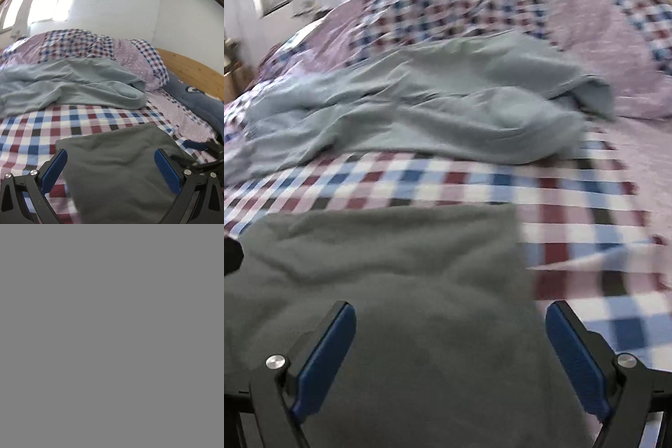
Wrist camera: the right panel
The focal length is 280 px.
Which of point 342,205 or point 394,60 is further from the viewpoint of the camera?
point 394,60

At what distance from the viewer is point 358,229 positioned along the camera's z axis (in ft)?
0.703

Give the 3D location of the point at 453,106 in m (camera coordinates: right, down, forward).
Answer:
(0.008, -0.177, 0.391)

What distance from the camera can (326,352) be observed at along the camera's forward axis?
0.080 m

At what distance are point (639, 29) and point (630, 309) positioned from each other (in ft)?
1.950

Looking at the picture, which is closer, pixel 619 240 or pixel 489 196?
pixel 619 240

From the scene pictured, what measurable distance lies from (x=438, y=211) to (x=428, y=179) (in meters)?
0.083

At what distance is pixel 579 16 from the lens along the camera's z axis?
50.8 centimetres

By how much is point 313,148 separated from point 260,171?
122mm

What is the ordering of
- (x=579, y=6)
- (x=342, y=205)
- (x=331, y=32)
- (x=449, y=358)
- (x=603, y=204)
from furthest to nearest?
1. (x=331, y=32)
2. (x=579, y=6)
3. (x=342, y=205)
4. (x=603, y=204)
5. (x=449, y=358)

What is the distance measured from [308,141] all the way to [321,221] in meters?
0.283

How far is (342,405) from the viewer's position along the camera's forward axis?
0.115 m

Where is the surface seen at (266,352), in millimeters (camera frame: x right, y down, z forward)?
(-112, 78, 131)

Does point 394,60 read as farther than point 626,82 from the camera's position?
Yes

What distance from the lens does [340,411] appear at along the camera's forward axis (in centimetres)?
11.2

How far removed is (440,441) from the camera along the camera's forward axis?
103 mm

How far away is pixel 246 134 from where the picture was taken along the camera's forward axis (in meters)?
0.498

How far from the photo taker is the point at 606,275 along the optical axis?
7.12 inches

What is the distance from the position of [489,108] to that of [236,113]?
2.435 feet

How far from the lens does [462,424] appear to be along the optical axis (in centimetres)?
10.8

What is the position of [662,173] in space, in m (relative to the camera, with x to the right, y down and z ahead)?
(0.275, -0.067, 0.273)

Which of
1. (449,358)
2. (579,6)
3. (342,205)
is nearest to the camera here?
(449,358)

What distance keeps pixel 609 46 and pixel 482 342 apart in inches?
25.60
